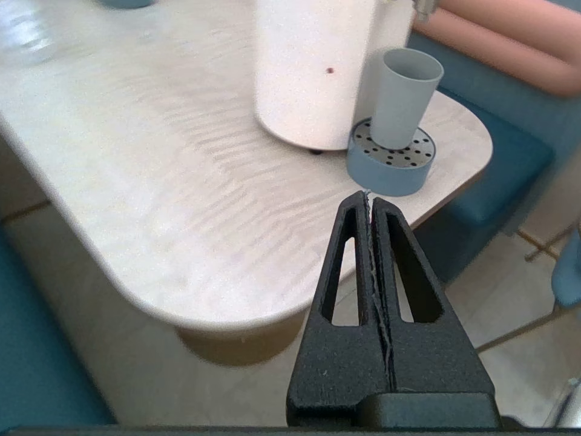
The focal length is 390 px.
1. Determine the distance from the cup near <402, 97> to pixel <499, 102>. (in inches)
Approx. 41.3 inches.
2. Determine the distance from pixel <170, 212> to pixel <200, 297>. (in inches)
Approx. 5.3 inches.
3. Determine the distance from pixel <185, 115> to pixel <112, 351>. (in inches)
Approx. 27.7 inches.
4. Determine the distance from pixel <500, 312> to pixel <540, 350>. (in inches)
Approx. 6.8 inches.
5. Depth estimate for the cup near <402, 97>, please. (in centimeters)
Approx. 48.6 centimeters.
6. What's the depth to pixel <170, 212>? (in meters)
Approx. 0.514 meters.
